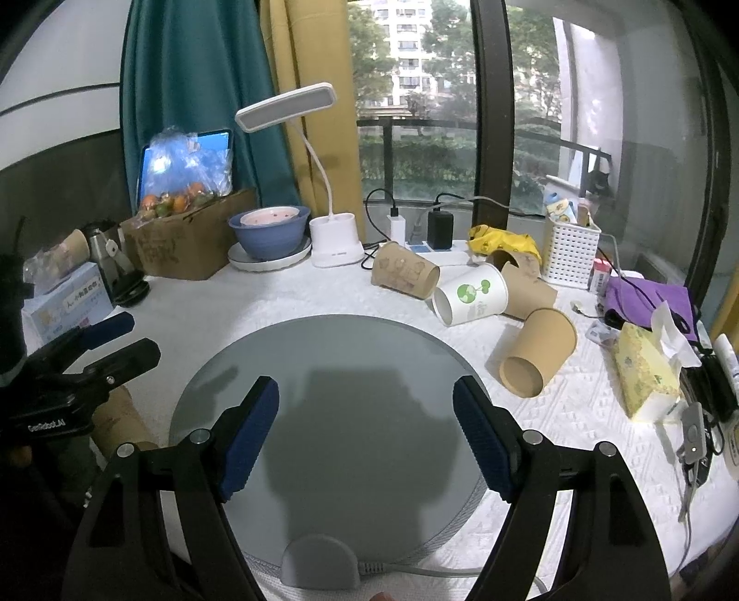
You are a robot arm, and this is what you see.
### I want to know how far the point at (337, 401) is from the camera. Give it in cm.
25.8 cm

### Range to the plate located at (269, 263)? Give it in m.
0.496 m

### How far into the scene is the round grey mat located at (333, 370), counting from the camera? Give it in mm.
293 mm

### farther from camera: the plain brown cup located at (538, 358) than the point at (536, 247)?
no

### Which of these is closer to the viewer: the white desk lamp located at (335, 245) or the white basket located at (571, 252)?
the white basket

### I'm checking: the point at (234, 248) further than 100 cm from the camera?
no

